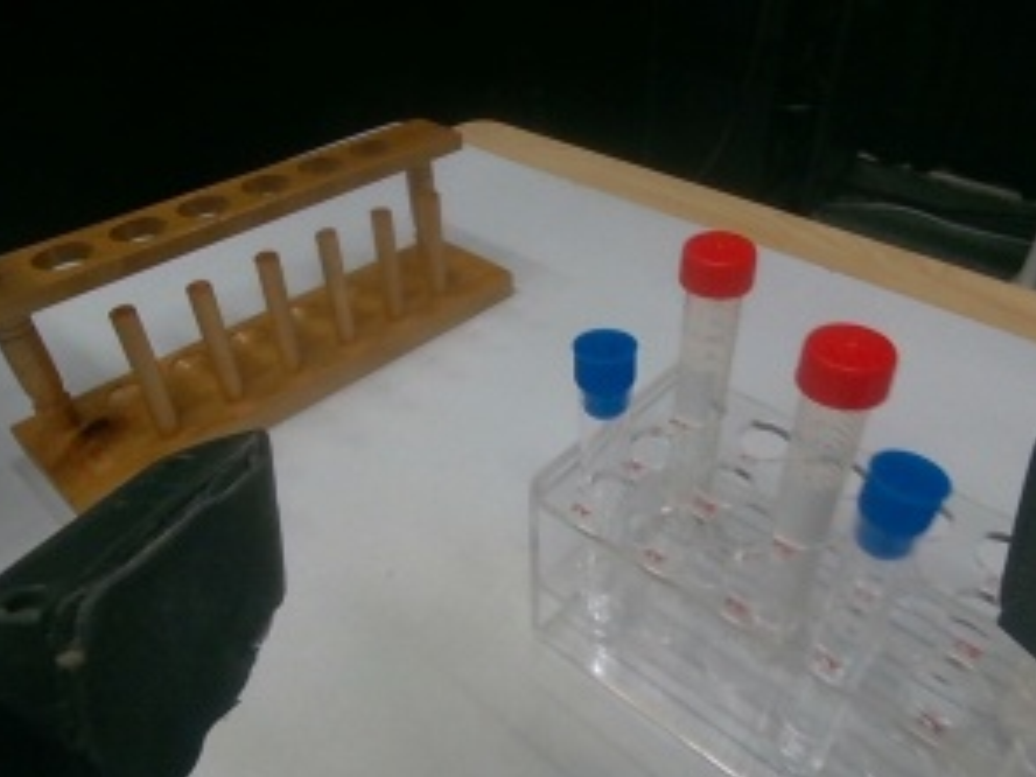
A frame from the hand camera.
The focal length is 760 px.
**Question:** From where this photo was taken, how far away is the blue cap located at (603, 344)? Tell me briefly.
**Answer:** The estimated depth of the blue cap located at (603, 344) from the camera is 0.191 metres.

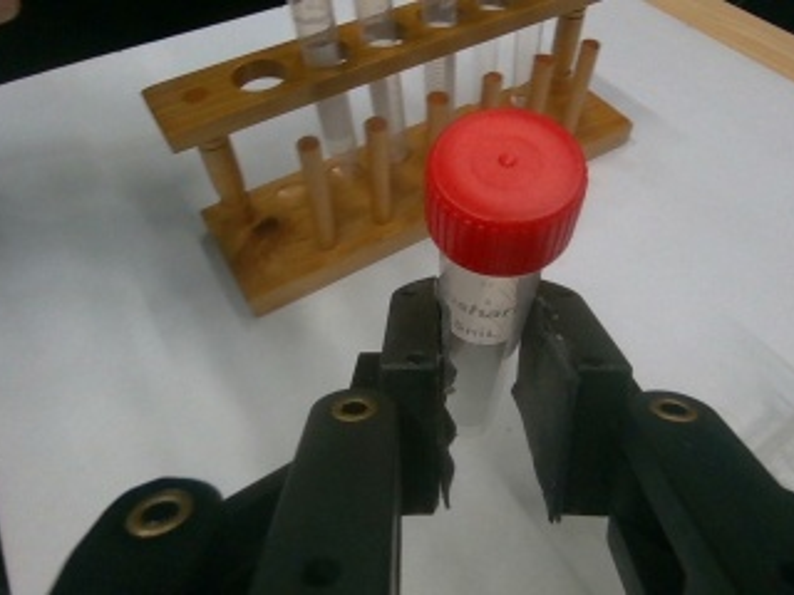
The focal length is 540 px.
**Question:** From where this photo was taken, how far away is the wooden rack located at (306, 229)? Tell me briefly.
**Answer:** The estimated depth of the wooden rack located at (306, 229) from the camera is 0.266 metres.

